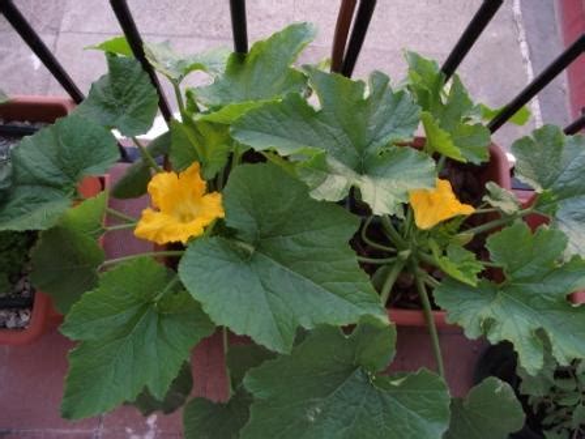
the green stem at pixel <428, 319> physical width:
8 mm
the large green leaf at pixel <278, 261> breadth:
204 mm
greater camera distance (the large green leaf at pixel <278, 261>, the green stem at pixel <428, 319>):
The green stem
